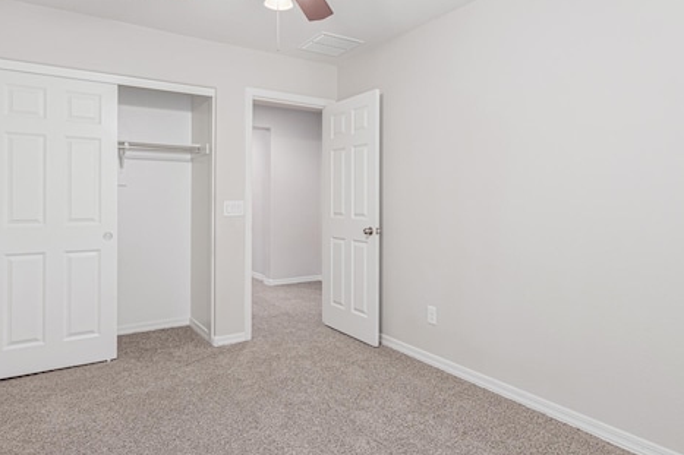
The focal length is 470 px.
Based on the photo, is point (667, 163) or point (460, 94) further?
point (460, 94)

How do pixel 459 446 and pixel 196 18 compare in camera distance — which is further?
pixel 196 18

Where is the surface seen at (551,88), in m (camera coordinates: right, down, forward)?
(1.17, -0.78, 2.60)

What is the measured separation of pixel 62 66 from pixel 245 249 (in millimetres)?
1899

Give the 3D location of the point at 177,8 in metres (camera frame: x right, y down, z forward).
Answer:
(-1.11, -1.49, 3.08)

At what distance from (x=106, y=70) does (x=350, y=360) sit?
2.78 meters

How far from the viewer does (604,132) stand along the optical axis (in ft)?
7.76

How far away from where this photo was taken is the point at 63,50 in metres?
3.15

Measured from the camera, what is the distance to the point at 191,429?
2478 millimetres

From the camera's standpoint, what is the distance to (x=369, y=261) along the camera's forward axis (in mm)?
3823

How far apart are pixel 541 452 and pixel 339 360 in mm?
1582

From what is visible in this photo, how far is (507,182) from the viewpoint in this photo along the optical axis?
286 centimetres

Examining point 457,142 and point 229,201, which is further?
point 229,201

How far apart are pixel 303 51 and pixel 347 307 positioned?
89.2 inches

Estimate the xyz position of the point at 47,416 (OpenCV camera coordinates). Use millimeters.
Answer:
(-1632, 1044, 2604)

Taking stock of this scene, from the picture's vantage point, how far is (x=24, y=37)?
3.01 m

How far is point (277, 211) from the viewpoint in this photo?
6.38m

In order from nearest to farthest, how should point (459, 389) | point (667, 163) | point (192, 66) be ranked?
point (667, 163)
point (459, 389)
point (192, 66)

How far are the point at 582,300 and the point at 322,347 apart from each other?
2.04 m

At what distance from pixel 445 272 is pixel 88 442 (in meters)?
2.34

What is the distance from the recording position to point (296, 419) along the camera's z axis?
261 centimetres

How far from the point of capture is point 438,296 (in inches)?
133

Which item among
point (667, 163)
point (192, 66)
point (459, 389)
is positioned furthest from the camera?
point (192, 66)
